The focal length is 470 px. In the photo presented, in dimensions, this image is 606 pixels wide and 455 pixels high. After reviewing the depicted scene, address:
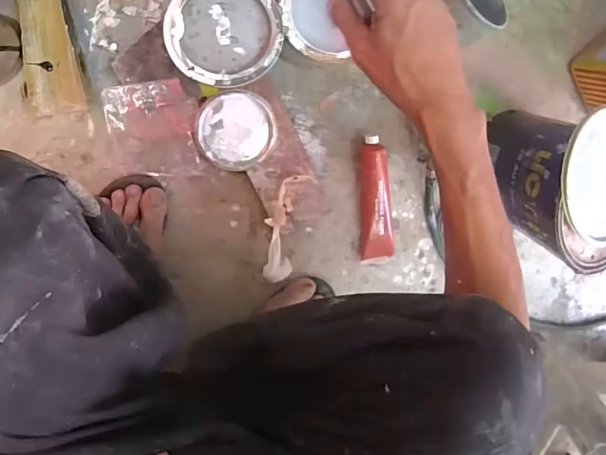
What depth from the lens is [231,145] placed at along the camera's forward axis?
1.842 ft

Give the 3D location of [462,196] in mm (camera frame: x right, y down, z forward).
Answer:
(122, -24, 341)

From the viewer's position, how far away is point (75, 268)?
16.5cm

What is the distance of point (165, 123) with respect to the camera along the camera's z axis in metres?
0.54

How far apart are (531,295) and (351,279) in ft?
1.11

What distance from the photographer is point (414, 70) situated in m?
0.33

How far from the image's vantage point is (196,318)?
2.178ft

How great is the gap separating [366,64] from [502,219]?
159mm

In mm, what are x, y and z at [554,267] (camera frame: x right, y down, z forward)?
(450, 61, 741)

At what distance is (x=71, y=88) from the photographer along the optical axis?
51.1 cm

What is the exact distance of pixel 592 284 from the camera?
783mm

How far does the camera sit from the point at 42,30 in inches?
18.76

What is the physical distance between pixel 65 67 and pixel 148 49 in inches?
4.29

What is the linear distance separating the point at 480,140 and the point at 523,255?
1.508 feet

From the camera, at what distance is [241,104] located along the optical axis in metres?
0.55

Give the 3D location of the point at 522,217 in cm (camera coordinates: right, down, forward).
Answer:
(28.3, -1.6, 55.3)
